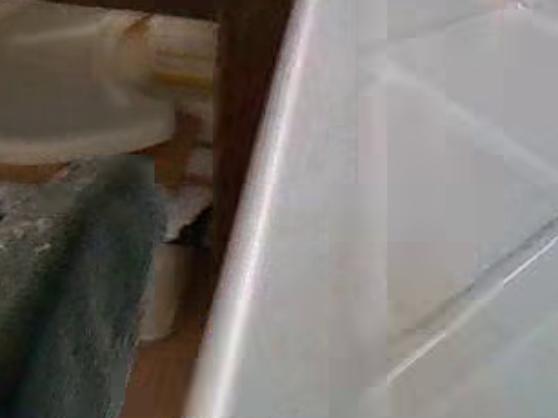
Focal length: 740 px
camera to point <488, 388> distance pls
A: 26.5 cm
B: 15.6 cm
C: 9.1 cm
B
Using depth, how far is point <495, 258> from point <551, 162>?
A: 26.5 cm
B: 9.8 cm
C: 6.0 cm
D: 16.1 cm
C
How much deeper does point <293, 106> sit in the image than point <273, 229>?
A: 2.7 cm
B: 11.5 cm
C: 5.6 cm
C
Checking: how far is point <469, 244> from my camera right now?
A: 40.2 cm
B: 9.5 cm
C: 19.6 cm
C
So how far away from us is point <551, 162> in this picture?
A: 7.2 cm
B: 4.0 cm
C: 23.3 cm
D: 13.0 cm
C
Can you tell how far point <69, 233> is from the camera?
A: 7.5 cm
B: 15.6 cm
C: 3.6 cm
A
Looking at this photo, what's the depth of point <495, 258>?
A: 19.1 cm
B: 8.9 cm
A
